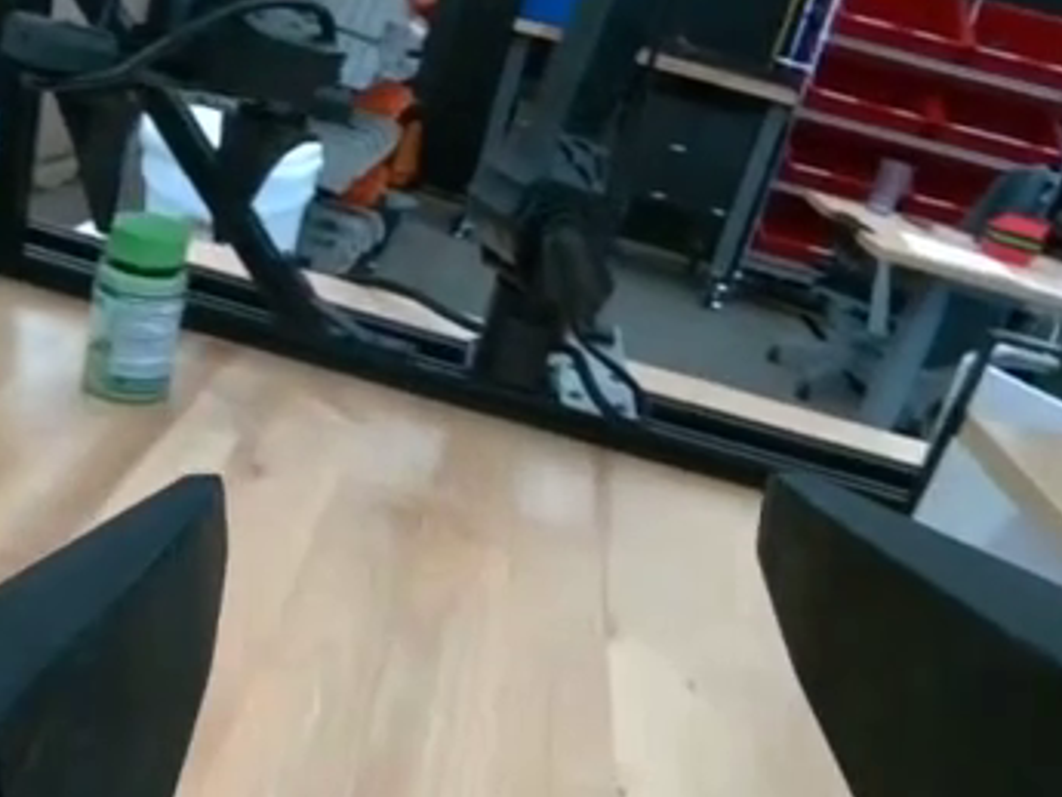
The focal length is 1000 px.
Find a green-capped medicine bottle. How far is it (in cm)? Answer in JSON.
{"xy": [140, 272], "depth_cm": 52.8}
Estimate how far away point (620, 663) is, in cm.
43.5
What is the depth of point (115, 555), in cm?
8.3
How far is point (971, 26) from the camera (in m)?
4.263
